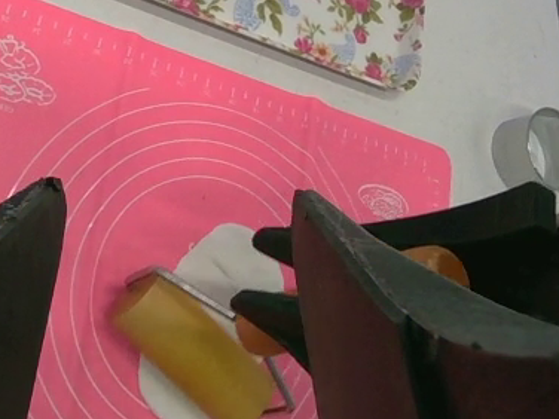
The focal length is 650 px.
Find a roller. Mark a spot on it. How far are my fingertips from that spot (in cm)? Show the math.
Where the fingertips would meet: at (174, 199), depth ≈ 14.9 cm
Roller: at (176, 335), depth ≈ 34.6 cm
Forward = object depth − fingertip depth = 34.6 − 14.9 = 19.7 cm
Right of the fingertips ≈ -0.6 cm
Down from the fingertips ≈ 9.5 cm
Straight-line distance = √(forward² + right² + down²) = √(19.7² + (-0.6)² + 9.5²) = 21.9 cm
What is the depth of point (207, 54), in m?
0.435
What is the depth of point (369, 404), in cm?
8.2
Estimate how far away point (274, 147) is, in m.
0.441
